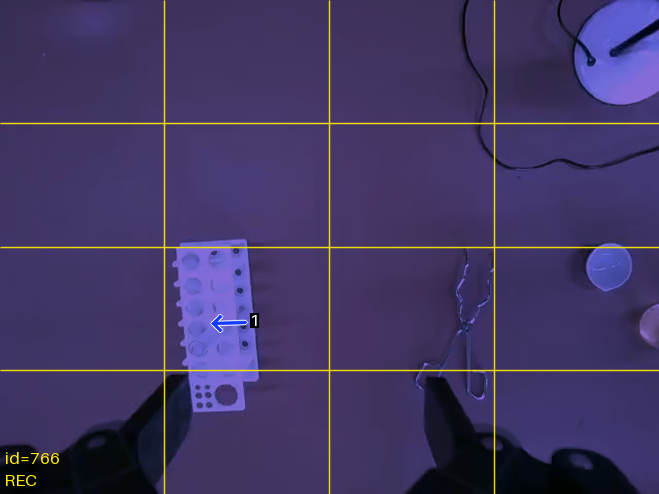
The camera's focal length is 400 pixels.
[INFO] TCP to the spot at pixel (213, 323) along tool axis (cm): 35
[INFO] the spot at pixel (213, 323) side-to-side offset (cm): 15 left
